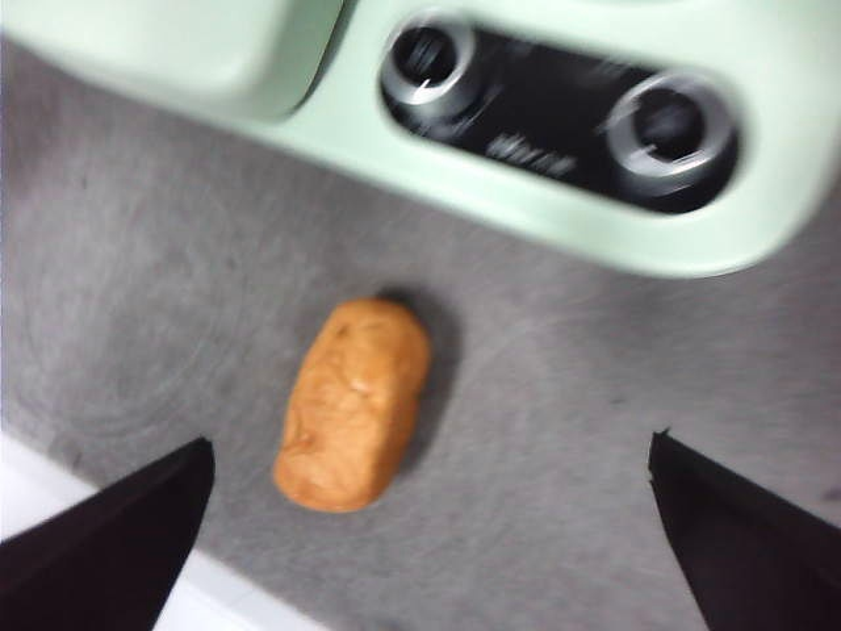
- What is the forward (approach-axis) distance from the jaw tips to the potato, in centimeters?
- about 10.3 cm
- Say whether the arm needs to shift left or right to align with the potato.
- left
